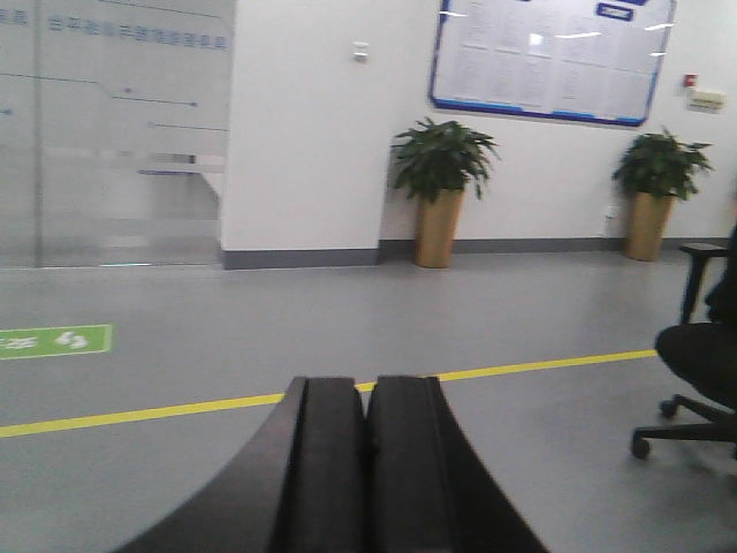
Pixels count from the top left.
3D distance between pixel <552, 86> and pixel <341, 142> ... 172.4 centimetres
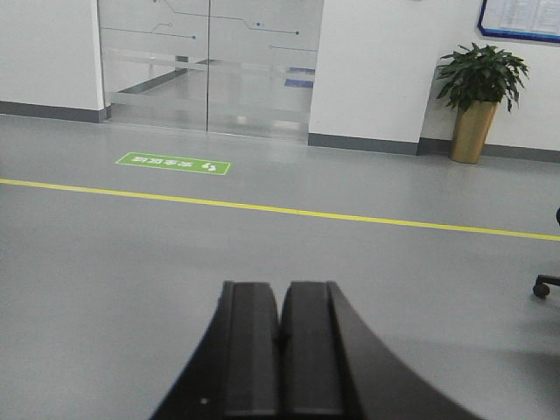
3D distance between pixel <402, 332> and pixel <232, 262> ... 76.5 centimetres
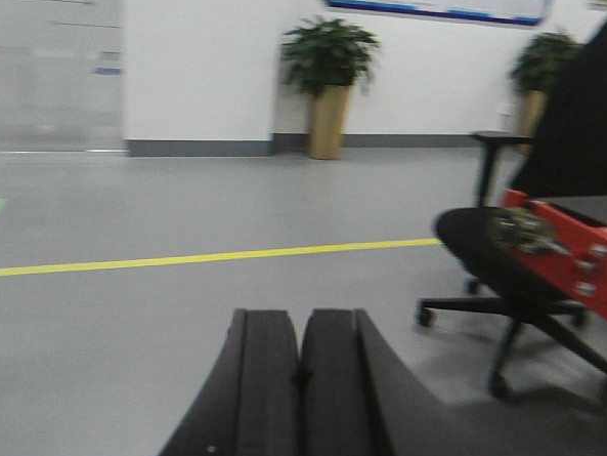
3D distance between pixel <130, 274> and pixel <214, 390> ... 192.5 centimetres
